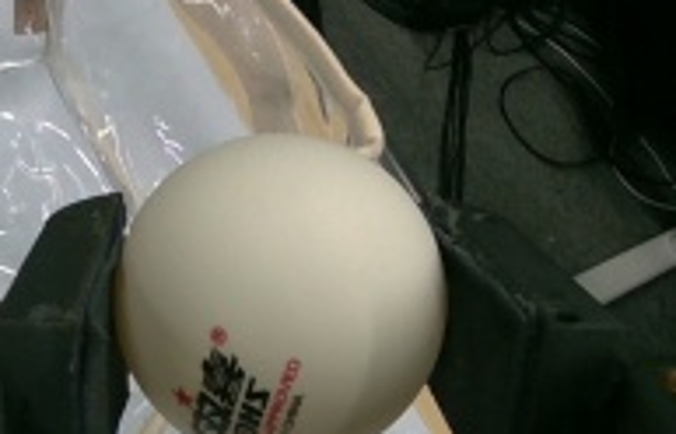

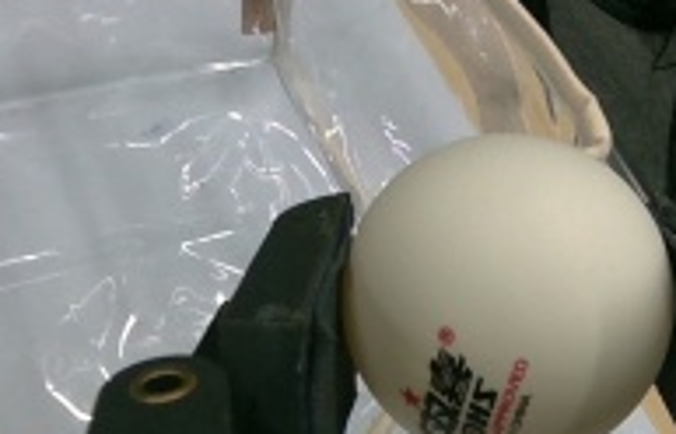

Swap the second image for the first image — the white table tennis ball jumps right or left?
left
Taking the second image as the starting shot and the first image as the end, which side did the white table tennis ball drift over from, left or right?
right
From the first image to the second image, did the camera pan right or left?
left
